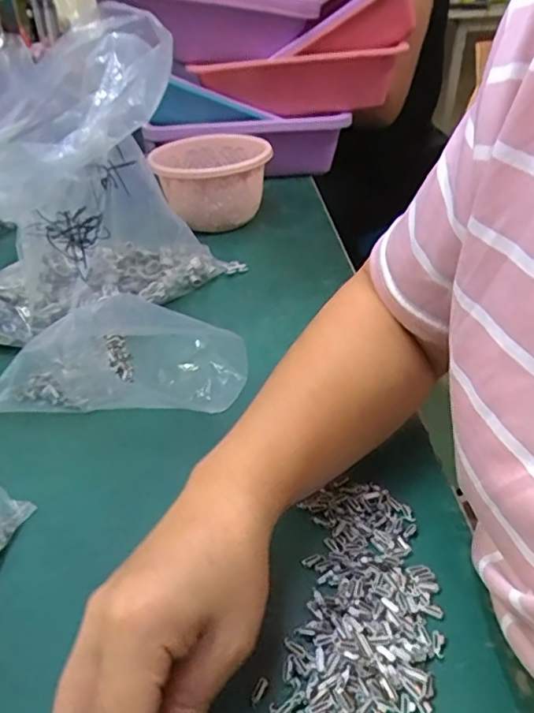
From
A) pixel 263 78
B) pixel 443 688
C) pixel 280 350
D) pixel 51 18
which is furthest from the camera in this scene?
pixel 51 18

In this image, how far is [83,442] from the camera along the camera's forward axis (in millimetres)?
413

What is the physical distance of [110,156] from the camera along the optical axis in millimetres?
423

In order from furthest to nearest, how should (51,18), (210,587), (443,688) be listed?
(51,18) > (443,688) > (210,587)

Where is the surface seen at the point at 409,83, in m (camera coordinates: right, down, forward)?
(0.252, -0.480, 0.990)

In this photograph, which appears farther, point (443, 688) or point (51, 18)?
point (51, 18)

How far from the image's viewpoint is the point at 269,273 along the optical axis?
0.601 meters

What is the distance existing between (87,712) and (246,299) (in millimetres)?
405

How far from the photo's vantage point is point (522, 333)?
230 millimetres

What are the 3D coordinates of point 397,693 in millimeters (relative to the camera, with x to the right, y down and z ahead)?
(60, 154, 257)

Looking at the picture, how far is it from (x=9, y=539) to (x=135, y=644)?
177mm

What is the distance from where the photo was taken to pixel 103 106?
1.274 ft

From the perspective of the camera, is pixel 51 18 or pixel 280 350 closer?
pixel 280 350

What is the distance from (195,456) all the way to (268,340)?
15.3 cm

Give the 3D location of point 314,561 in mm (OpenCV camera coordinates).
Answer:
(27, 116, 318)

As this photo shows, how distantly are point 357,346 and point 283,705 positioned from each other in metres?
0.183

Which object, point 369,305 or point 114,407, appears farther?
point 114,407

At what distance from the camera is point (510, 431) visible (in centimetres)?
23.3

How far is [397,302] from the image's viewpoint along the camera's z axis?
32.8cm

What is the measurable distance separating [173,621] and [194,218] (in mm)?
512

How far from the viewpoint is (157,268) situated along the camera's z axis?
0.572 metres

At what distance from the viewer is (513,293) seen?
23.3 centimetres

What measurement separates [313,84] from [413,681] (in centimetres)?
67.4
